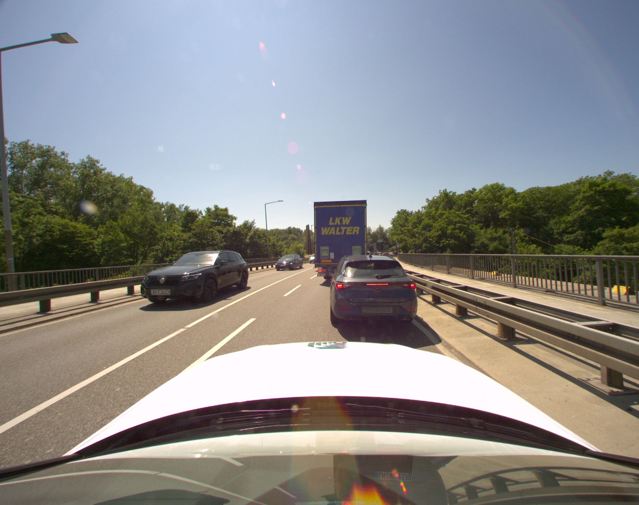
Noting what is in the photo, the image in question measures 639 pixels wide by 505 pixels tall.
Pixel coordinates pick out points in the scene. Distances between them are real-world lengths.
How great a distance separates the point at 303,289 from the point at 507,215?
5921 cm

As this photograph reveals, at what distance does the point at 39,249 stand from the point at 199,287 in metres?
41.8

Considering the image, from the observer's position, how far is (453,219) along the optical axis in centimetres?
4782

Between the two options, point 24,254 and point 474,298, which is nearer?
point 474,298

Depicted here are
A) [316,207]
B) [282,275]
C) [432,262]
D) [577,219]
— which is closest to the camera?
[316,207]

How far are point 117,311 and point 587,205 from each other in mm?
69043

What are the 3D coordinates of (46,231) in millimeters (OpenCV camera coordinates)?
(-38589, -2668, 33295)

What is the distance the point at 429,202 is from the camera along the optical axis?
64881 mm

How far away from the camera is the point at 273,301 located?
7.63 m

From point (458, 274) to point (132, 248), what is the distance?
1707 inches

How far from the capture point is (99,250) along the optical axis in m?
36.1

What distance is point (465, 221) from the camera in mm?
48115

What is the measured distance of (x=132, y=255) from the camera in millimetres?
35857

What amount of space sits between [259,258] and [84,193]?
4342cm

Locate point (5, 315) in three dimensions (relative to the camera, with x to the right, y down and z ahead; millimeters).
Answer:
(-8081, 1614, 6067)

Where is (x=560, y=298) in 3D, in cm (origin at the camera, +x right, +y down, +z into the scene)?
(550, 108, 556)

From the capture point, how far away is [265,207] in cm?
3288

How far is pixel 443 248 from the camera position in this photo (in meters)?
44.5

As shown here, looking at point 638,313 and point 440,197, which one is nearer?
point 638,313

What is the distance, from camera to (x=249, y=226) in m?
36.4

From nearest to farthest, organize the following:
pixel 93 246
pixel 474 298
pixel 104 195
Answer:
pixel 474 298 < pixel 93 246 < pixel 104 195

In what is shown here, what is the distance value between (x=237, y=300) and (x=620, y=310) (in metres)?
8.92

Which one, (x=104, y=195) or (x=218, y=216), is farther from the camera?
(x=104, y=195)
